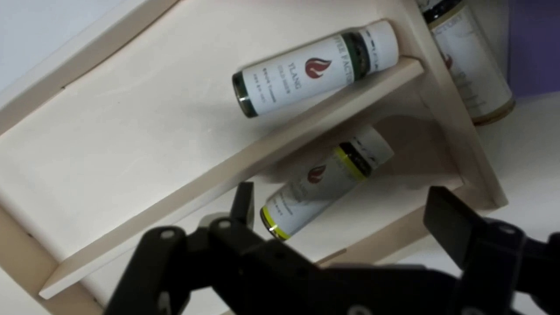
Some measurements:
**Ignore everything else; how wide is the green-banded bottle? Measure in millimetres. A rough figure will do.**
23 millimetres.

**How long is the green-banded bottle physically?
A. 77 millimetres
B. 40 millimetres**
A.

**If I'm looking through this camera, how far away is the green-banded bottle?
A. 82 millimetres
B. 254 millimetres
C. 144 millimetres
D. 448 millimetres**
C.

